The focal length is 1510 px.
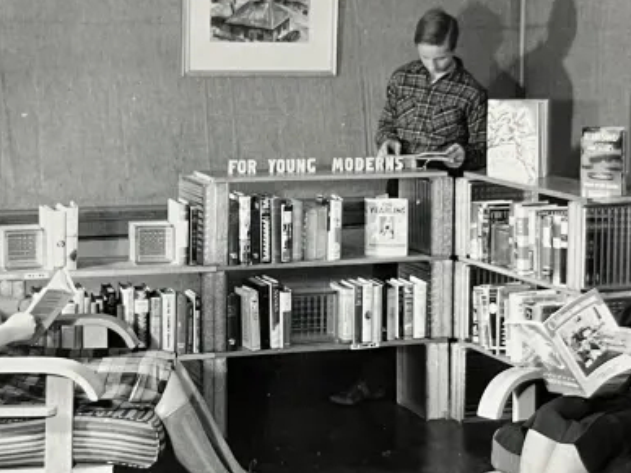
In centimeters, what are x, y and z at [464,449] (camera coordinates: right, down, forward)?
(66, 95, 670)

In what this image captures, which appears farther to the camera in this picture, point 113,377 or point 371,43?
point 371,43

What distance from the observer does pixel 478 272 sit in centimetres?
732

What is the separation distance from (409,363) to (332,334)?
0.50m

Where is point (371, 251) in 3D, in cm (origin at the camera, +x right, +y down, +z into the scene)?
(27, 7, 723)

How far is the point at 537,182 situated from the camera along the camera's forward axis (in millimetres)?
6713

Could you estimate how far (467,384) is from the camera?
24.1 feet

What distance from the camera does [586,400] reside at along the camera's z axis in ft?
16.4

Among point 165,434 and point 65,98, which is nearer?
point 165,434

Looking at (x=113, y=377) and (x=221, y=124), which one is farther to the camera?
(x=221, y=124)

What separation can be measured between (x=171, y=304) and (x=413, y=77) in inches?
67.5

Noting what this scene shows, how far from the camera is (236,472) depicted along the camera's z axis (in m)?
5.78

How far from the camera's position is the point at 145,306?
6.92 meters

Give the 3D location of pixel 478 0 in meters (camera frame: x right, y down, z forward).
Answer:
(0.89, -1.28, 8.22)

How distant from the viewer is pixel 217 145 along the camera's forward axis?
785 cm

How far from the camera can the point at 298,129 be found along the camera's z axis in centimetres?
799

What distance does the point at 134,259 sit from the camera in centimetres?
690

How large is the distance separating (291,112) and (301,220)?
1.10 m

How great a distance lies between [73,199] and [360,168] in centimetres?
149

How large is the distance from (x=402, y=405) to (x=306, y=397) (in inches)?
19.8

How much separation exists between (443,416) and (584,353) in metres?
2.45
